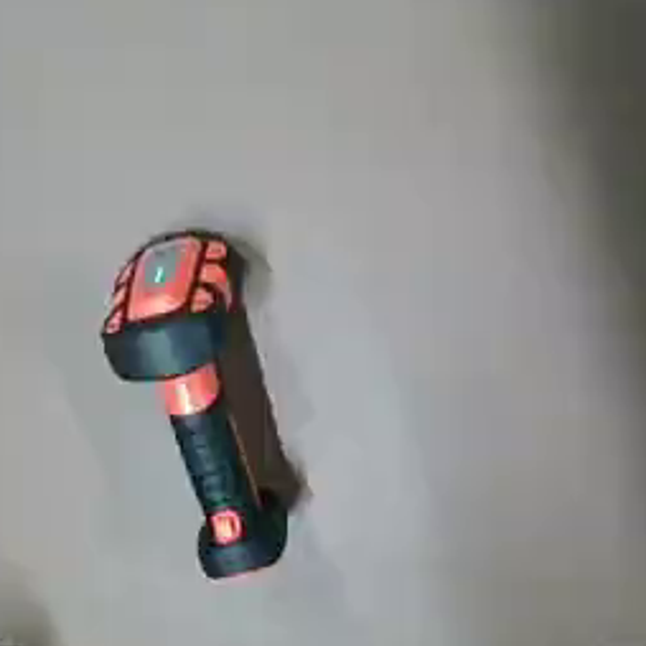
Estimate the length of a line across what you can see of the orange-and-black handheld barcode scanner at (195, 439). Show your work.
Actual size: about 20.0 cm
Edge pixels: (161, 236), (219, 575)
Size in pixels = sqrt((219 - 161)^2 + (575 - 236)^2) = 344 px
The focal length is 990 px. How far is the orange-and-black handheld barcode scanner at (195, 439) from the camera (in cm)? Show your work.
Depth = focal length * actual size / size in pixels = 990 * 20.0 / 344 = 57.6 cm
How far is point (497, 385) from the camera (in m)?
0.61
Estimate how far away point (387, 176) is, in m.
0.59
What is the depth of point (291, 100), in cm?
58.1
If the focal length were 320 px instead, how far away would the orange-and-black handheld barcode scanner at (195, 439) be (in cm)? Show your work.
Depth = focal length * actual size / size in pixels = 320 * 20.0 / 344 = 18.6 cm
